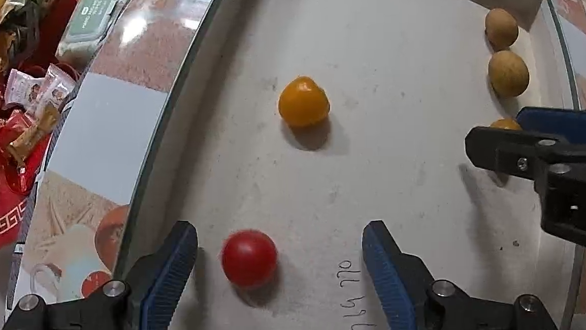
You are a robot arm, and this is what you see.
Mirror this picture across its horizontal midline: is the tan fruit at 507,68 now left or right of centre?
right

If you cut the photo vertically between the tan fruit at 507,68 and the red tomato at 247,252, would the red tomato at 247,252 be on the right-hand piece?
no

